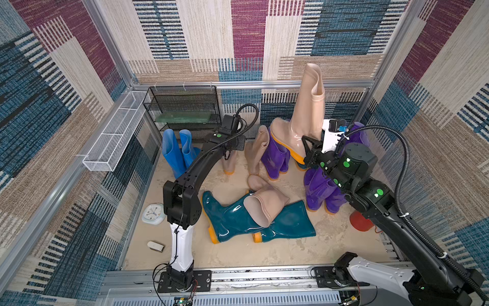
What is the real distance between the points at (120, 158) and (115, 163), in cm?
2.5
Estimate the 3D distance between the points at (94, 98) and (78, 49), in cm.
16.1
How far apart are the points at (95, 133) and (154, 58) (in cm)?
40.9
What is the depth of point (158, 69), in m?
0.902
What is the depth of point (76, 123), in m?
0.647
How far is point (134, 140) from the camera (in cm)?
98.6
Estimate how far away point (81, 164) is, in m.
0.633
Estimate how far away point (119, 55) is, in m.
0.830
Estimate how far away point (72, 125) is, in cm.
63.5
